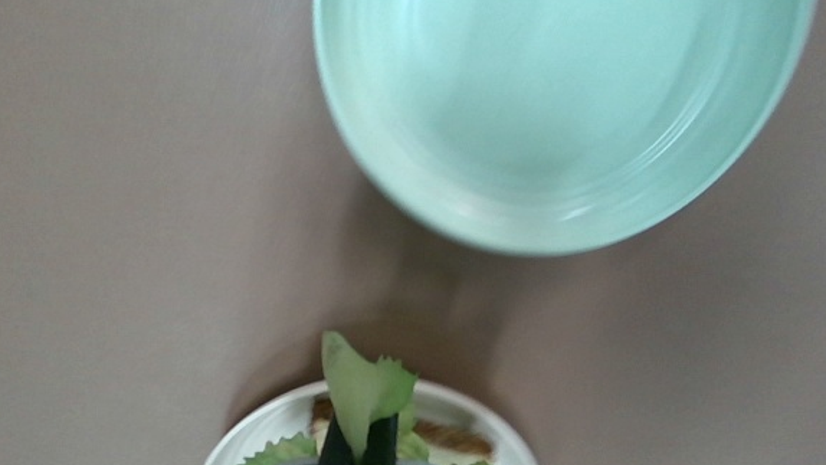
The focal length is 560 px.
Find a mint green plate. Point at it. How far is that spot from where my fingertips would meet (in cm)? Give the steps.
Where the fingertips would meet: at (368, 438), depth ≈ 16.4 cm
Mint green plate: at (550, 61), depth ≈ 24.5 cm
Ahead = object depth - fingertip depth = 24.5 - 16.4 = 8.1 cm
Right of the fingertips ≈ 7.5 cm
Down from the fingertips ≈ -13.7 cm
Straight-line distance = √(ahead² + right² + down²) = √(8.1² + 7.5² + (-13.7)²) = 17.6 cm
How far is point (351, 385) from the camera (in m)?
0.14
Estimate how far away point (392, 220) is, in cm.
27.6
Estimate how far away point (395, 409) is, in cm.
14.5
